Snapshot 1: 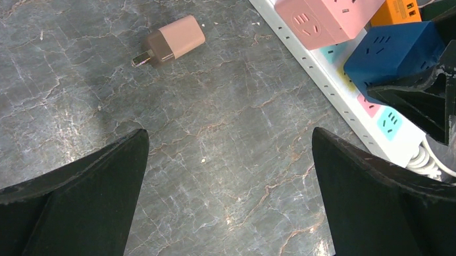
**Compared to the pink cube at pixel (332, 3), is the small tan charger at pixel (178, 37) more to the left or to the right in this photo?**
left

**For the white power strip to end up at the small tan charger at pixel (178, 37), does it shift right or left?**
left

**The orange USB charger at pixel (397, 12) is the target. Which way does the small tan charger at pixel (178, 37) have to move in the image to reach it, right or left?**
right

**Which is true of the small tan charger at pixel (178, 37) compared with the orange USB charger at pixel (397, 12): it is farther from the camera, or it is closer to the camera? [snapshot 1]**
closer

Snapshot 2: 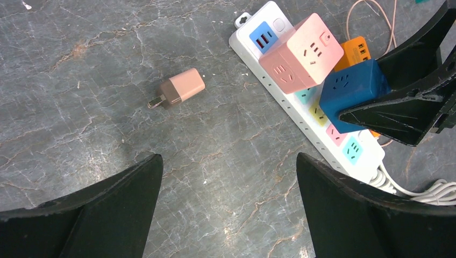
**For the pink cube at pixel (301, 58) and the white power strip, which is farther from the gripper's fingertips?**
the white power strip

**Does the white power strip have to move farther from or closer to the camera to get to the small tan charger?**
closer

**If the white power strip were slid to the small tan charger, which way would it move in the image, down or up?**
up

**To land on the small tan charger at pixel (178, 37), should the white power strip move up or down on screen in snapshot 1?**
up

